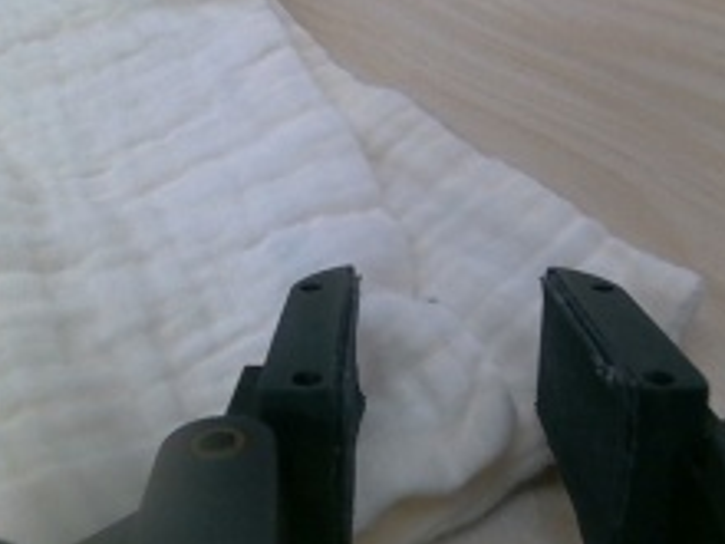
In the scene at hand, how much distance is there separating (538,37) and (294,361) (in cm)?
10.8

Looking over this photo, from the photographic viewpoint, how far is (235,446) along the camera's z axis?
0.066m

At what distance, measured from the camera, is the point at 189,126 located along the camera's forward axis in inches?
5.69

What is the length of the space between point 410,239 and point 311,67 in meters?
0.052

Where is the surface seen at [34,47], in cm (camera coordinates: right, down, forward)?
(-7.6, -5.2, 16.9)

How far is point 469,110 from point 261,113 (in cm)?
4.2

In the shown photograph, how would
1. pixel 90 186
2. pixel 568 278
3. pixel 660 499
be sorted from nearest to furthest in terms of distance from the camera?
pixel 660 499, pixel 568 278, pixel 90 186

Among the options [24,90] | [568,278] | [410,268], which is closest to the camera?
[568,278]

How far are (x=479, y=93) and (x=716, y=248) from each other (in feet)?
0.183

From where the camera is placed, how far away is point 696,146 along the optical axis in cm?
13.5

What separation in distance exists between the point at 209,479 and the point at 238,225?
0.069m

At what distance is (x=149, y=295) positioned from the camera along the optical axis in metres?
0.118

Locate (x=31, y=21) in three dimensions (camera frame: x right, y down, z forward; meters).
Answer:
(-0.078, -0.059, 0.173)

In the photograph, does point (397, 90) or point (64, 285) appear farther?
point (397, 90)

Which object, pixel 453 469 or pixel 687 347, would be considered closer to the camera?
pixel 453 469

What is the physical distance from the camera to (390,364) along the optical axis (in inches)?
3.92

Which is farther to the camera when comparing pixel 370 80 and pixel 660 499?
pixel 370 80

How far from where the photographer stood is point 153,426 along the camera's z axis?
0.335 feet

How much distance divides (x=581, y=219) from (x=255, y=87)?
2.73 inches

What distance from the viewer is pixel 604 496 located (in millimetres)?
73

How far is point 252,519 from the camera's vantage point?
5.5 cm

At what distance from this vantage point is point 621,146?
0.452 feet

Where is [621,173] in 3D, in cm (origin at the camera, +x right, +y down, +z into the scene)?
(4.9, -1.9, 13.5)
